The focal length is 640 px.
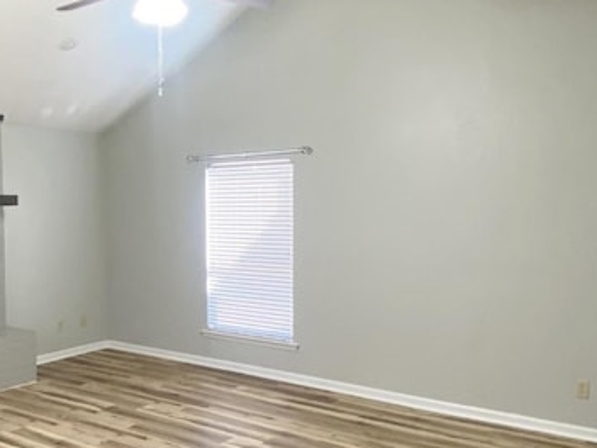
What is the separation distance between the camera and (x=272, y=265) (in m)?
5.60

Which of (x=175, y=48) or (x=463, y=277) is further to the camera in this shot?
(x=175, y=48)

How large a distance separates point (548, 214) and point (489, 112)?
2.62 feet

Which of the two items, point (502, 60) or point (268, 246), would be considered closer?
point (502, 60)

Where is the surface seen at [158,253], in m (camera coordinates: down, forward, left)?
(0.30, 6.35, 1.42)

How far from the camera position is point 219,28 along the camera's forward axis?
573 centimetres

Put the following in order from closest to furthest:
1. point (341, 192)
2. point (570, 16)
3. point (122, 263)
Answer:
point (570, 16)
point (341, 192)
point (122, 263)

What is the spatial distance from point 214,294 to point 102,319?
1580mm

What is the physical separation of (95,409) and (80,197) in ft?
8.64

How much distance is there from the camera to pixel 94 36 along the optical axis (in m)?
5.08

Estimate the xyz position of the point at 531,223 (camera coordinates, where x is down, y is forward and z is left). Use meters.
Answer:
(0.00, 4.45, -1.54)

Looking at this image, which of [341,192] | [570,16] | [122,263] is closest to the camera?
[570,16]

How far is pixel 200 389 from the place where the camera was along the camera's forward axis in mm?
5231

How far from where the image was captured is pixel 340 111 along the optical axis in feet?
17.0

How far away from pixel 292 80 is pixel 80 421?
10.4 ft

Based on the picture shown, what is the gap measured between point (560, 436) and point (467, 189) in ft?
5.77

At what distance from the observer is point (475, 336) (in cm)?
465

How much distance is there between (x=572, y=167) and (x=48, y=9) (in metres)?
3.75

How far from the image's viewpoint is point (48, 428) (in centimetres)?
423

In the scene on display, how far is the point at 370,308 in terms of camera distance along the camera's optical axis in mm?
5082

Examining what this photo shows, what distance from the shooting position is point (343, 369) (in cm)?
523

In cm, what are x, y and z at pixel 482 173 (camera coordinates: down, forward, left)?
(-34, 461, -126)

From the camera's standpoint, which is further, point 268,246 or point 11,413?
point 268,246
